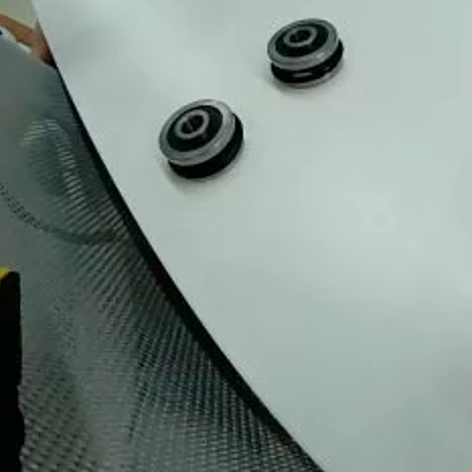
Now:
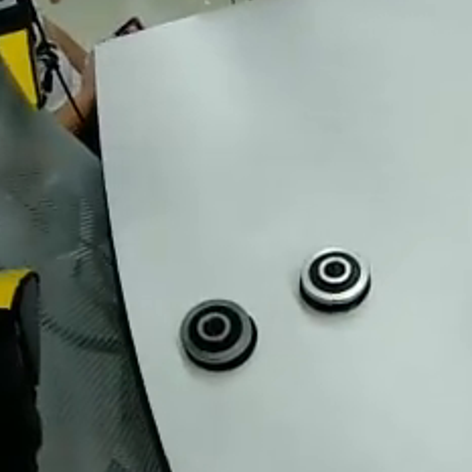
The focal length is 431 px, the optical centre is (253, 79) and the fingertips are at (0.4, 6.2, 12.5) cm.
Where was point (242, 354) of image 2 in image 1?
[228, 146]
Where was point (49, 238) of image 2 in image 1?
[10, 121]
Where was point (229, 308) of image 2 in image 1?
[206, 105]
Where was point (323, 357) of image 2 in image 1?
[309, 131]
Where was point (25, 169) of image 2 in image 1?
out of view
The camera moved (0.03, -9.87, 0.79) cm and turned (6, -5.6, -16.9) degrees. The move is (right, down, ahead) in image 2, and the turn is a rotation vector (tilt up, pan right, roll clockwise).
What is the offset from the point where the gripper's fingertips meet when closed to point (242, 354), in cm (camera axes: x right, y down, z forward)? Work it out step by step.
In image 1: (228, 146)
Lens distortion: too large to triangulate
Depth by eye ≈ 20.5 cm
Right of the camera ≈ -0.6 cm
Down from the camera ≈ 15.3 cm
Offset = (right, down, depth) - fingertips = (-0.6, 15.3, 20.5) - (0.4, 6.2, 12.5) = (-1.0, 9.1, 8.0) cm
Would the fingertips close on that exact spot? no
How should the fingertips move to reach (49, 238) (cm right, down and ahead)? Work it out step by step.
In image 1: (10, 121)
Lens distortion: too large to triangulate
Depth by eye ≈ 28.3 cm
Right of the camera ≈ -15.4 cm
Down from the camera ≈ 11.9 cm
Offset = (right, down, depth) - fingertips = (-15.4, 11.9, 28.3) - (0.4, 6.2, 12.5) = (-15.8, 5.7, 15.8) cm
Would the fingertips close on that exact spot? no
